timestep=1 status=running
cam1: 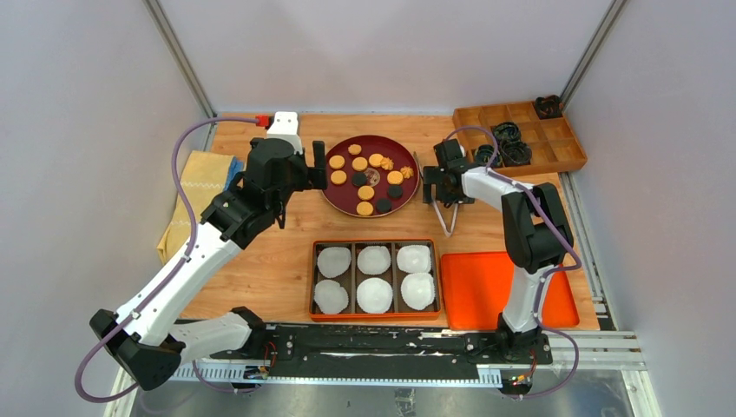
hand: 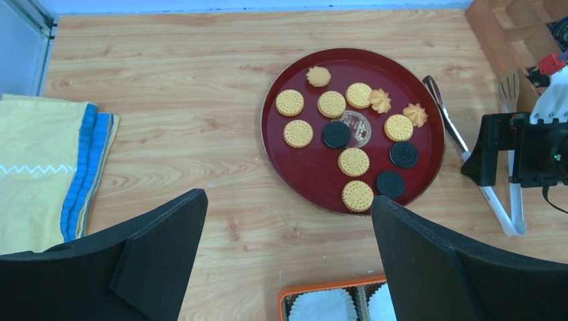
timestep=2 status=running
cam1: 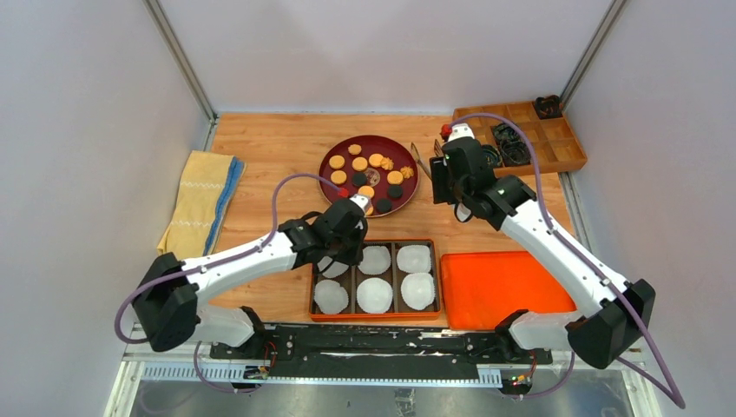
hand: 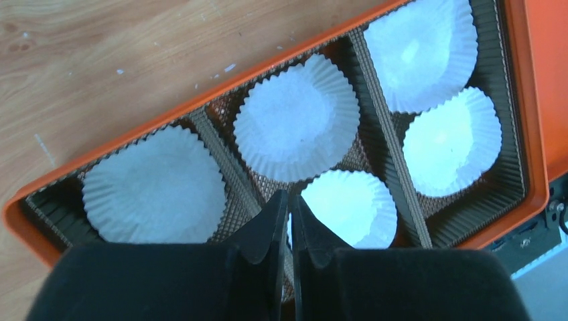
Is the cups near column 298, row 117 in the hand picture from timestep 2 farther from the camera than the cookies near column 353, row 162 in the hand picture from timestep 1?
No.
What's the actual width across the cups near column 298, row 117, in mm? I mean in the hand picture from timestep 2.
About 90 millimeters.
